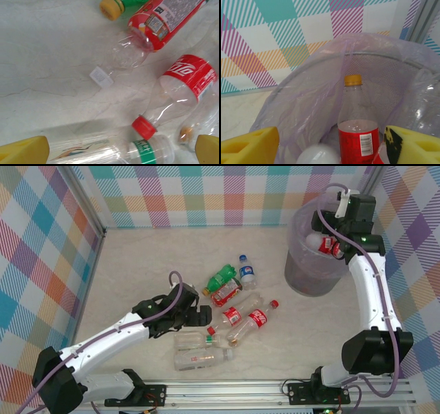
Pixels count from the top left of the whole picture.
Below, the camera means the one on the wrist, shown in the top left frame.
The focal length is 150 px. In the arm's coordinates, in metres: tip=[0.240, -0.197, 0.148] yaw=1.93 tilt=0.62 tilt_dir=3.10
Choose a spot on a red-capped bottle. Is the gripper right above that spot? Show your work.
Red-capped bottle: pixel (183, 88)
Going straight down, the gripper lands at: (97, 120)
Offset right in the image ~ 0.099 m
Offset up in the image ~ 0.043 m
Image right, in the arm's axes = (cos(yaw), sin(yaw)) = (cos(1.93), sin(1.93)) = (-0.352, 0.936)
Image up, in the arm's axes = (-sin(yaw), cos(yaw)) = (-0.936, -0.352)
Move = offset right * image right + offset up * image up = 0.099 * (-0.352, 0.936) + 0.043 * (-0.936, -0.352) = (-0.075, 0.078) m
Goal = tip + move = (0.240, -0.197) + (-0.075, 0.078) = (0.165, -0.119) m
Length of the move = sqrt((-0.075)**2 + 0.078**2) = 0.108 m
Lined up (within 0.02 m)? 0.108 >= 0.02, so no
